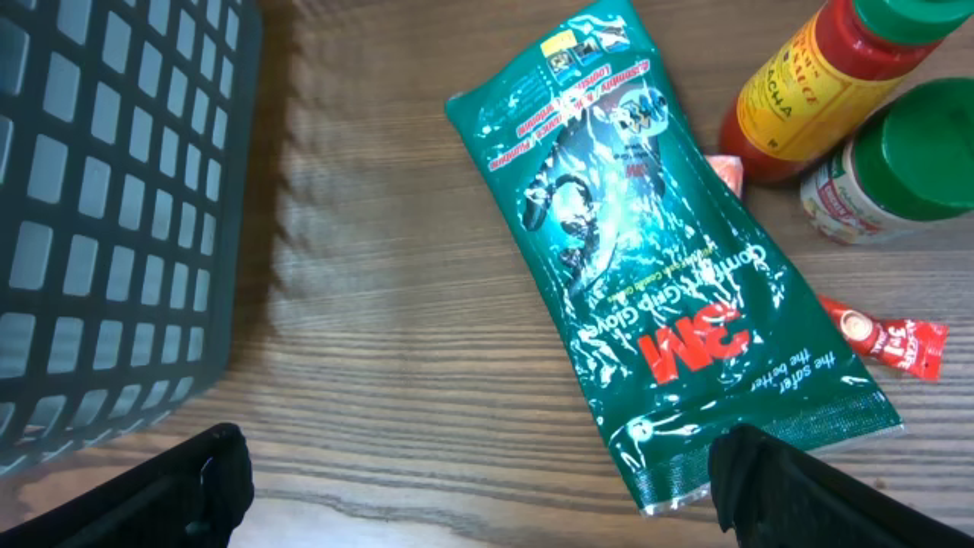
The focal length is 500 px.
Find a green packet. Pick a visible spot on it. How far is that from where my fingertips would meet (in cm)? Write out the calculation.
Where the fingertips would meet: pixel (483, 450), depth ~ 9.5 cm
Green packet: pixel (705, 344), depth ~ 27.2 cm
Ahead = object depth - fingertip depth = 27.2 - 9.5 = 17.7 cm
Right of the fingertips ~ 12.1 cm
Down from the fingertips ~ 0.4 cm
Straight-line distance = sqrt(ahead**2 + right**2 + down**2) = sqrt(17.7**2 + 12.1**2 + 0.4**2) = 21.4 cm
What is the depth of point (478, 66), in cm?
36.4
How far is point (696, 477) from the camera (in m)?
0.272
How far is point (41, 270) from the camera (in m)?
0.201
